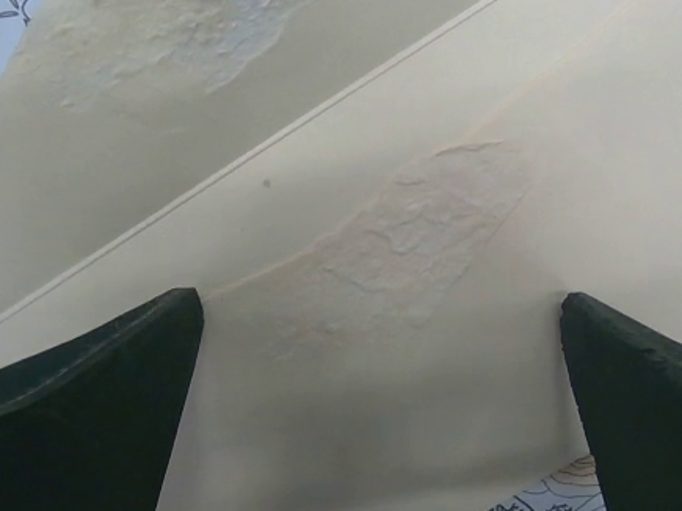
- which farther the spot at pixel (x=420, y=350) or the spot at pixel (x=57, y=489): spot at pixel (x=420, y=350)
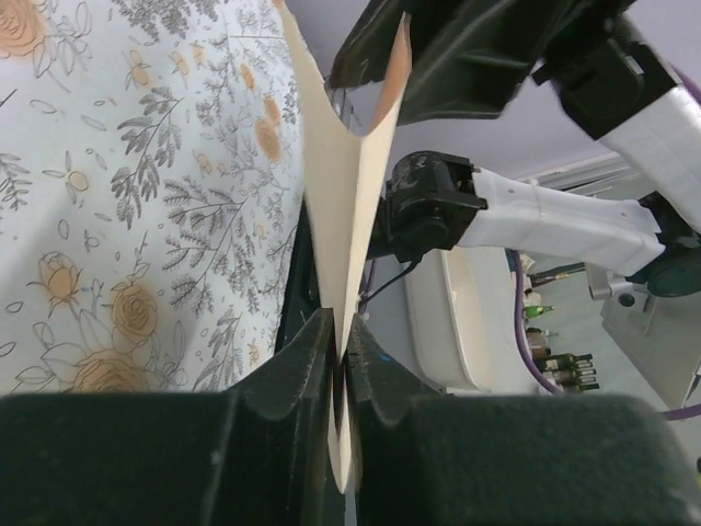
- which farther the spot at pixel (x=524, y=491) or the spot at pixel (x=659, y=148): spot at pixel (x=659, y=148)
